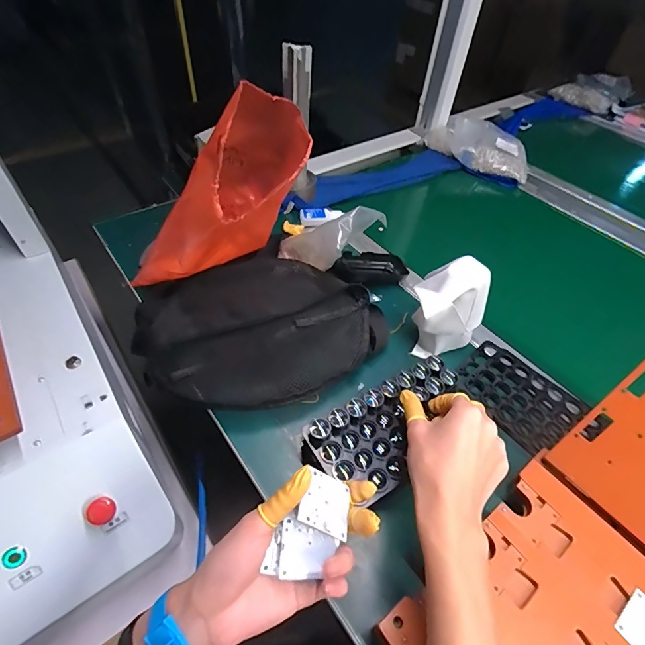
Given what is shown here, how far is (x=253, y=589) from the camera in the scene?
11.38 inches

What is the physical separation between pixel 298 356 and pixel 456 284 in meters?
0.21

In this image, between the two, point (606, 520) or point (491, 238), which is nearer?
point (606, 520)

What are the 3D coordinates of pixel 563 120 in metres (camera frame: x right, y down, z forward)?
(0.716, -0.600, 1.153)

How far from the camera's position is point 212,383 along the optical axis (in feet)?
1.53

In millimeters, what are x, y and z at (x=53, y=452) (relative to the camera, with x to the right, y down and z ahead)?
(-304, 147, 439)

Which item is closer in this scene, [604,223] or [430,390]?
[430,390]

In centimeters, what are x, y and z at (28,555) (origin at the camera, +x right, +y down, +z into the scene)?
(-32.0, 25.3, 42.2)

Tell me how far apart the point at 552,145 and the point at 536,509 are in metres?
1.18

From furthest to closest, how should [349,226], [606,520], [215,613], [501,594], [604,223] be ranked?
[604,223] → [349,226] → [606,520] → [501,594] → [215,613]

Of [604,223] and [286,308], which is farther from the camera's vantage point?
[604,223]

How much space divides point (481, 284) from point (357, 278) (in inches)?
7.41

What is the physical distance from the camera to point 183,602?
27.7 cm

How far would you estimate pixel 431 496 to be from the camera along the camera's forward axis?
1.012 feet

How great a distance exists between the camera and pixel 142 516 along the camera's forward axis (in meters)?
0.47

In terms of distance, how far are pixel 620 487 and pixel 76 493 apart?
1.857 feet

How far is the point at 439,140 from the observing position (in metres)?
0.95

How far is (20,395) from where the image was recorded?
48.3 centimetres

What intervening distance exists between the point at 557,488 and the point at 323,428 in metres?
0.24

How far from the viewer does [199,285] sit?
52.2 cm

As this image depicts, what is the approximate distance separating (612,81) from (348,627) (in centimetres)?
167.5

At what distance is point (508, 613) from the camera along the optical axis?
32.4 cm

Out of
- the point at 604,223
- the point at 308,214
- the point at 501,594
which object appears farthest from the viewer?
the point at 604,223
